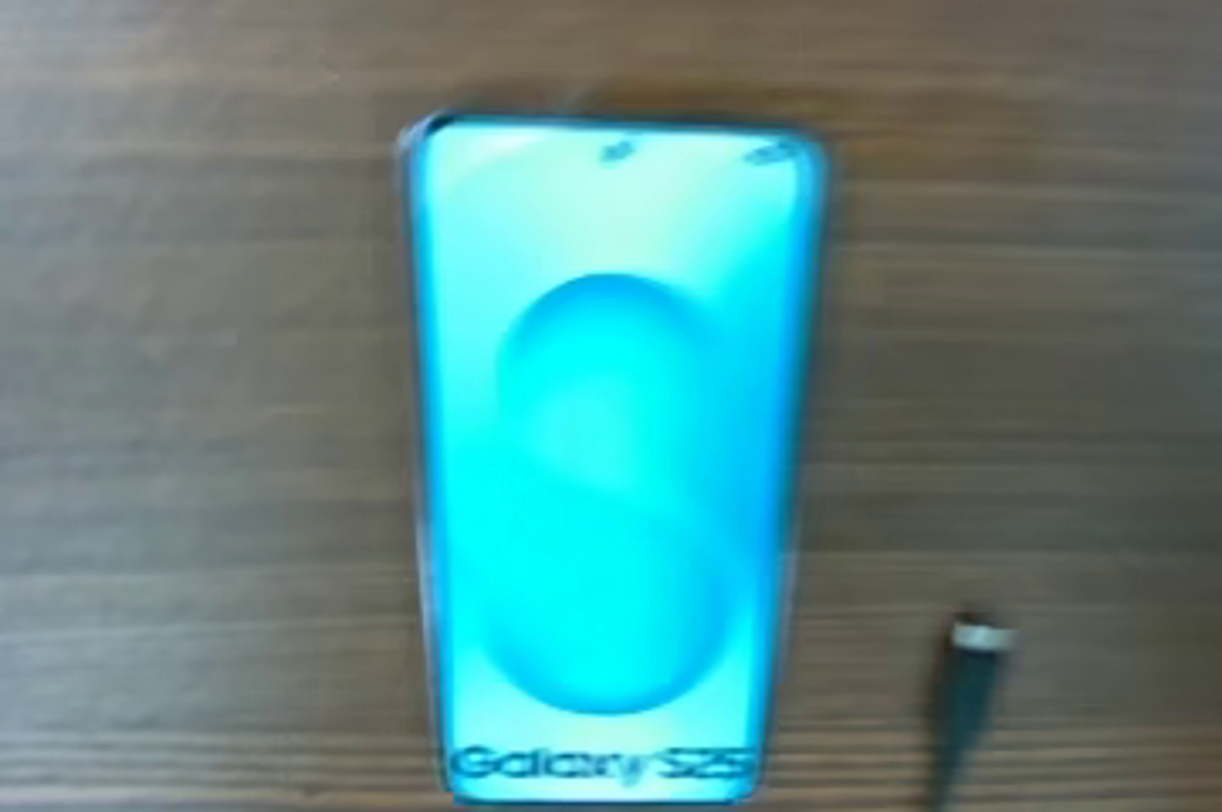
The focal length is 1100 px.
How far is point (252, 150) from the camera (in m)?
0.184
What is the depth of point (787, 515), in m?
0.218
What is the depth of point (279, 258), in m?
0.193
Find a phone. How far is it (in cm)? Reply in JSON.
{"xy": [614, 235], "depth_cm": 18.7}
